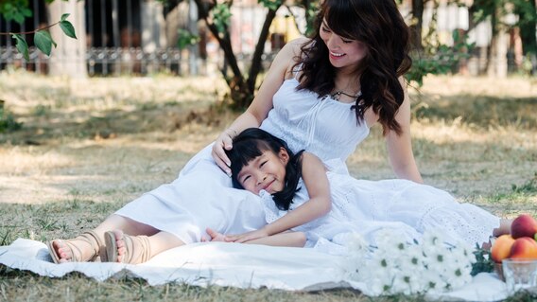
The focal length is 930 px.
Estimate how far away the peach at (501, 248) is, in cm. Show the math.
Edge pixels: (506, 234), (495, 262)
Physical size ~ 10.6 cm
Size in the image = sqrt((506 - 495)**2 + (262 - 234)**2) = 30 px
Distance = focal length * physical size / size in the image = 930 * 10.6 / 30 = 328.6 cm
